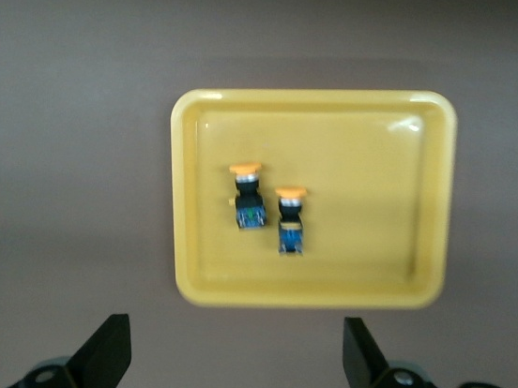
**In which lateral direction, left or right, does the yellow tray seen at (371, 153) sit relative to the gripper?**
Right.

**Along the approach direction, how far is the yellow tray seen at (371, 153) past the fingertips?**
29.9 cm.

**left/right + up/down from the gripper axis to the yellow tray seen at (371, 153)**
14.7 cm to the right / 7.5 cm up.

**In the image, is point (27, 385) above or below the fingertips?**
Below.

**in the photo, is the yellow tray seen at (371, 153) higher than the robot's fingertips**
Yes.

